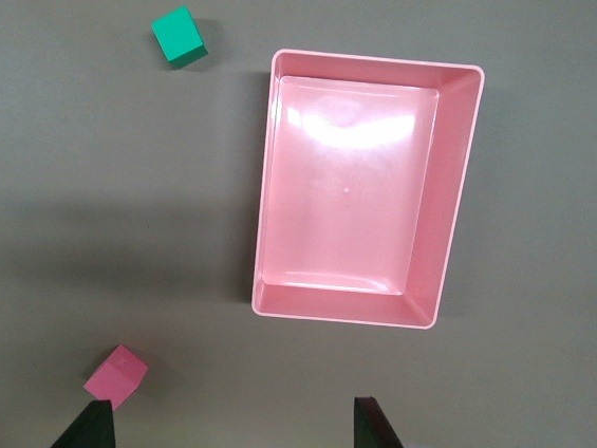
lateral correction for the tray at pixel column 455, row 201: Right.
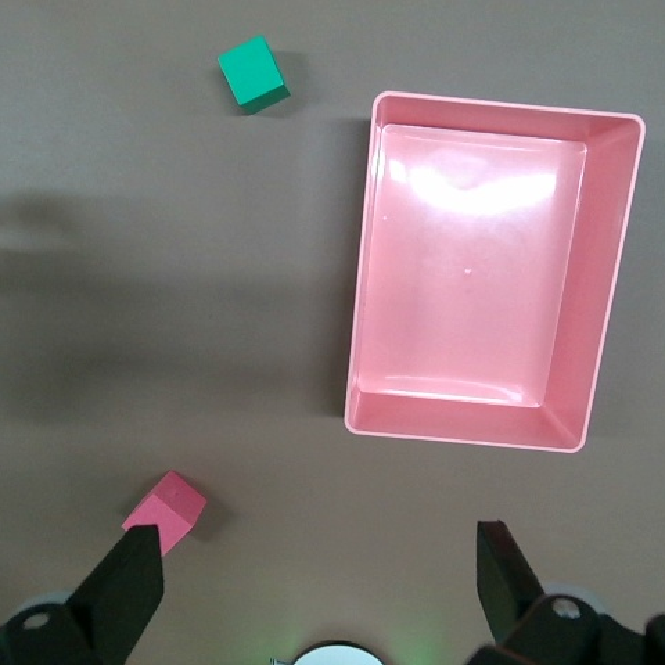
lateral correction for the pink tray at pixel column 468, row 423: Right.
